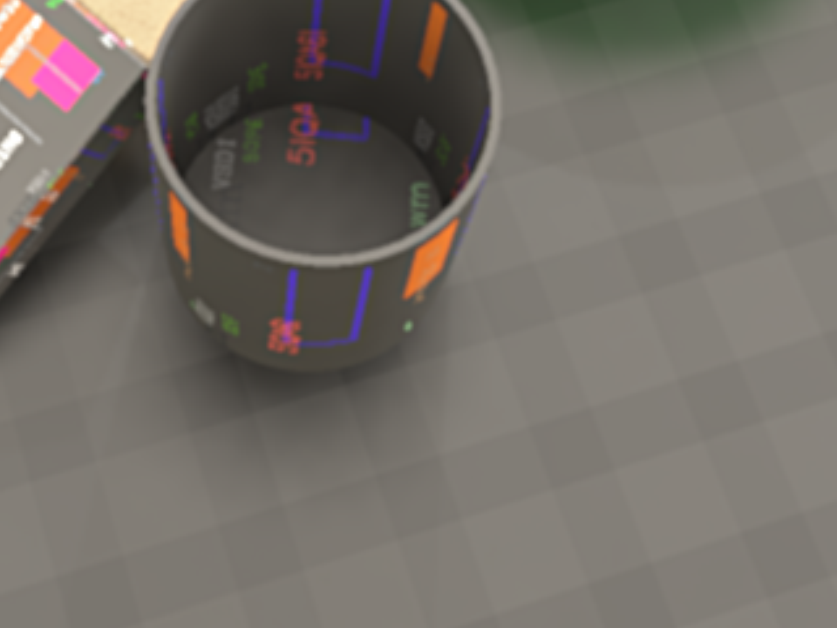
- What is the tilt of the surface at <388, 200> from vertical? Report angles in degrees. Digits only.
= 90
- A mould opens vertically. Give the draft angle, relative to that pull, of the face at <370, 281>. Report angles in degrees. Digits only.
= 0
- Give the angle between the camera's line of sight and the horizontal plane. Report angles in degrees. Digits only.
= 71
